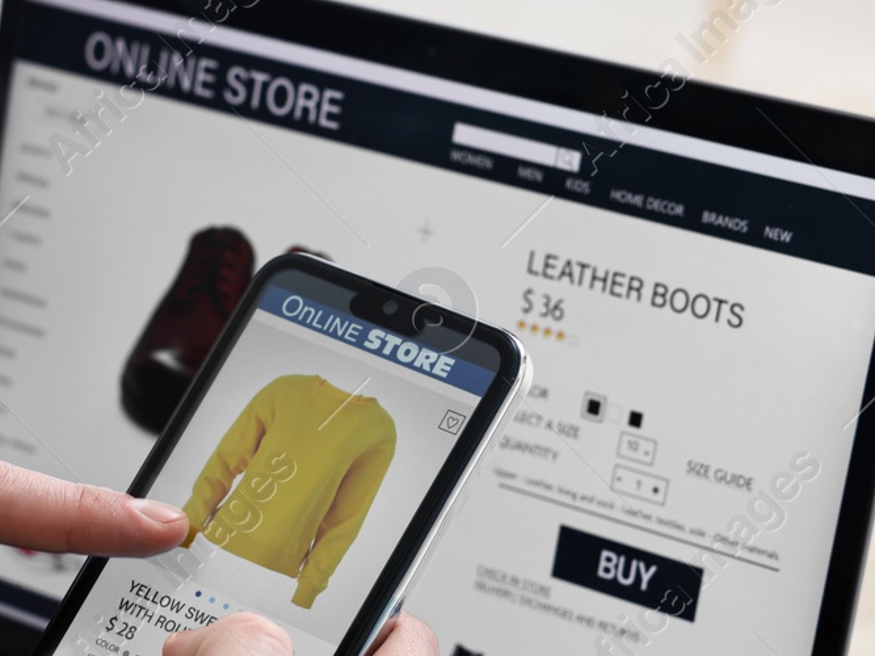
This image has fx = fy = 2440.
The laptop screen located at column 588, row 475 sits 60 cm from the camera.
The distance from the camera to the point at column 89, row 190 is 67 cm.
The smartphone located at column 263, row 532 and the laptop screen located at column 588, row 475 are 9 cm apart.
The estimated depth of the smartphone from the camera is 56 cm.
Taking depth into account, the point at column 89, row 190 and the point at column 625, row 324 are 16 cm apart.
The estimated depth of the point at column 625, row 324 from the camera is 59 cm.
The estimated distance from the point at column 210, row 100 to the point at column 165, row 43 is 2 cm.
